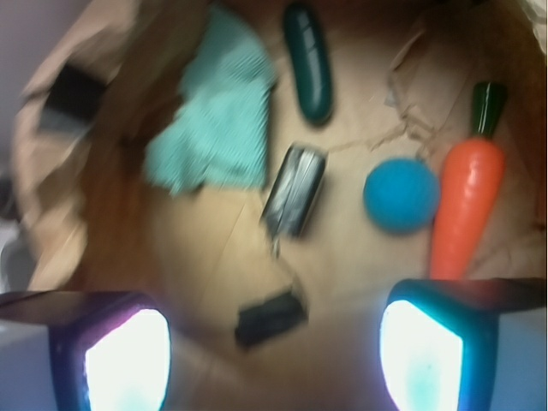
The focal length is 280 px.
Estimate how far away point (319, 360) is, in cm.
18.2
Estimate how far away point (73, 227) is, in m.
0.120
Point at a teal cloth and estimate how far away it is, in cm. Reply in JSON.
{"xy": [214, 111], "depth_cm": 17.0}
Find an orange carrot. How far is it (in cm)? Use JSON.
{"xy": [467, 201], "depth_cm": 13.7}
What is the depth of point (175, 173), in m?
0.182
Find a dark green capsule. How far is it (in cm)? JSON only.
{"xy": [308, 62], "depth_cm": 16.7}
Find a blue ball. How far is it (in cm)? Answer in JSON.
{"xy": [401, 196], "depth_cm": 13.8}
